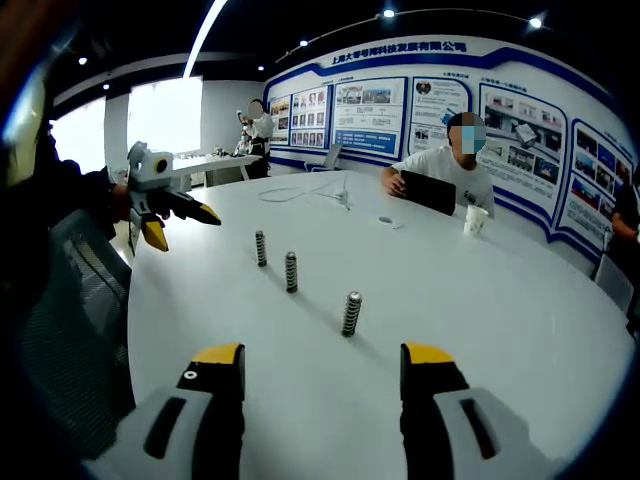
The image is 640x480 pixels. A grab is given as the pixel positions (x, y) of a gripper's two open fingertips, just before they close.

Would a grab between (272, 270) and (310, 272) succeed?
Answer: Yes

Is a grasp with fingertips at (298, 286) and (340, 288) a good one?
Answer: No

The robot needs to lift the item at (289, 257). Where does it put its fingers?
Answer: [[277, 274], [304, 273]]

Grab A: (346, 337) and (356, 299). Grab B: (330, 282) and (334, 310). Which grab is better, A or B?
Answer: A

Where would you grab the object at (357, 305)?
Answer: [[328, 315], [372, 317]]

